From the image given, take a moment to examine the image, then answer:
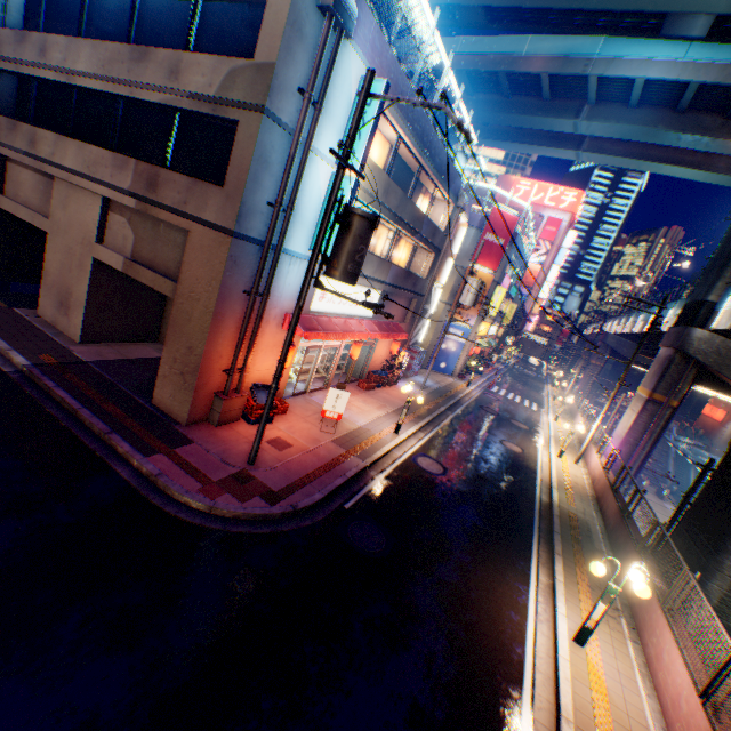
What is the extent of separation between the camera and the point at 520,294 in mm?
63281

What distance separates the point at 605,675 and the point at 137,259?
658 inches

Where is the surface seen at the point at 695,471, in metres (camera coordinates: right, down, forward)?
(41.47, 13.30, 46.00)

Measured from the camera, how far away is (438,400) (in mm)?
23281

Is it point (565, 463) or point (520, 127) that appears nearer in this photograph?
point (565, 463)

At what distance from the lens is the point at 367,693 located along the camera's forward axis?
19.4 feet

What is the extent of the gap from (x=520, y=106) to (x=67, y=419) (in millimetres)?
39754

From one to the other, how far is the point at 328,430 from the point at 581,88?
3387 cm

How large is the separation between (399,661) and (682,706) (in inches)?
211

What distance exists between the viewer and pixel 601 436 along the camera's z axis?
96.8 ft

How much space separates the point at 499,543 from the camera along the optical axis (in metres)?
11.2

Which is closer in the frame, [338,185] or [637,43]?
[338,185]

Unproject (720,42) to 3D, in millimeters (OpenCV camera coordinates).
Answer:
(21468, -19532, 22125)

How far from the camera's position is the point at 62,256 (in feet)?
44.9

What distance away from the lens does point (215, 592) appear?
6645 millimetres

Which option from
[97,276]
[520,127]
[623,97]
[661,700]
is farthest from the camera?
[520,127]

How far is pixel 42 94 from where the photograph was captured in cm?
1413

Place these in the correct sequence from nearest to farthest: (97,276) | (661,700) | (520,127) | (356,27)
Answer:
(661,700) < (356,27) < (97,276) < (520,127)

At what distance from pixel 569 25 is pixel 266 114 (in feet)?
94.8

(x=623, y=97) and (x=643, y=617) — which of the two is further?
(x=623, y=97)

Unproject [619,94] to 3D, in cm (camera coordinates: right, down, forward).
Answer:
(1936, -2067, 2784)

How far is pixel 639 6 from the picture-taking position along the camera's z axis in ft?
65.9

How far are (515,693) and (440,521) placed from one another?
182 inches
